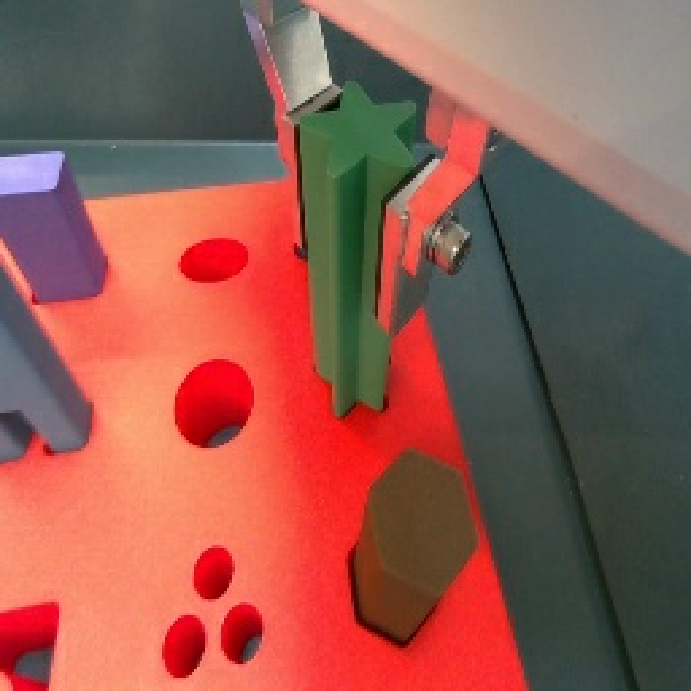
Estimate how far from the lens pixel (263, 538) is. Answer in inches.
6.5 inches

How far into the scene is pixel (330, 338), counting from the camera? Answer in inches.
6.3 inches

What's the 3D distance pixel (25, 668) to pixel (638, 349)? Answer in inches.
12.0 inches

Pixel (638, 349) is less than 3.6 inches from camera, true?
no

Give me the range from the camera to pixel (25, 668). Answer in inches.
6.5 inches

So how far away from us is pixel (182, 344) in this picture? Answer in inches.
8.1 inches

